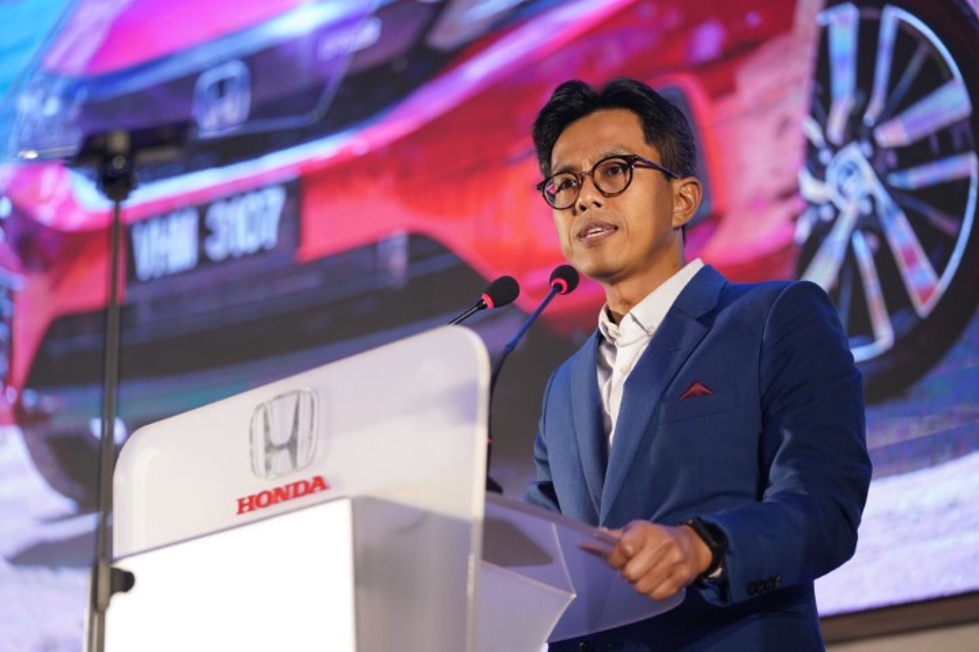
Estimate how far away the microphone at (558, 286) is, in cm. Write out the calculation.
Edge pixels: (570, 265), (486, 489)
Real span across the line of sight ≈ 25.7 cm
Span in the image = √((570 − 486)² + (489 − 265)²) = 239 px
Focal length ≈ 2970 px
Depth = focal length × real span / span in the image = 2970 × 25.7 / 239 = 319.4 cm
